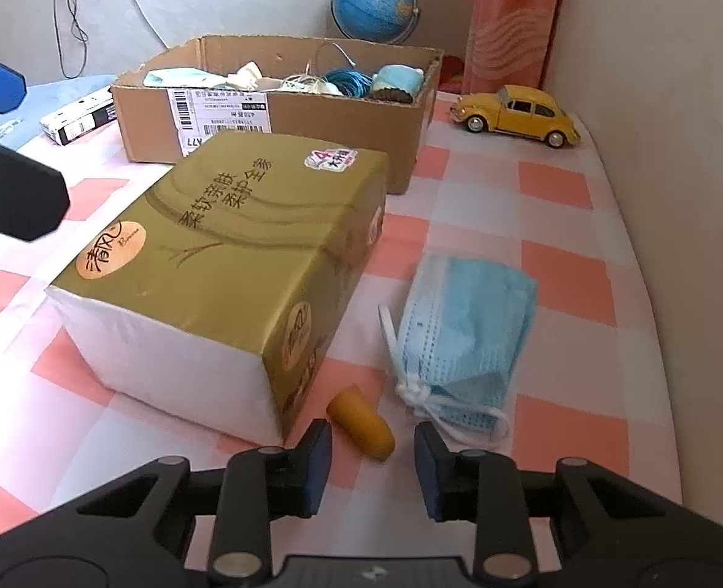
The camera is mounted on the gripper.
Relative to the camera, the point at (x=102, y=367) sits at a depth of 6.4 in.
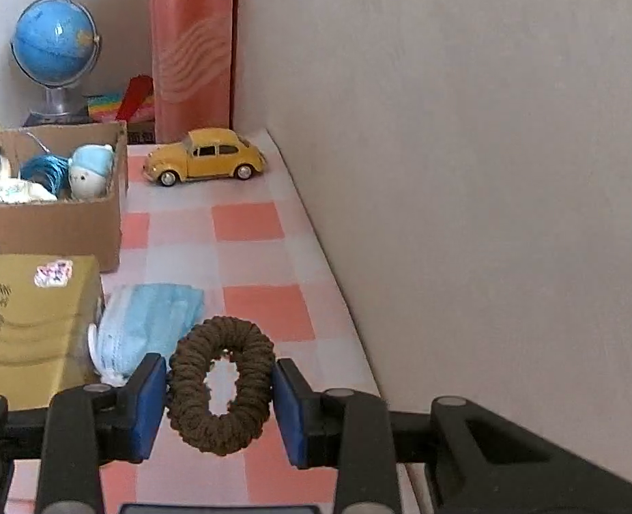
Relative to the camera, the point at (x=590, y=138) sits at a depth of 5.4 in.
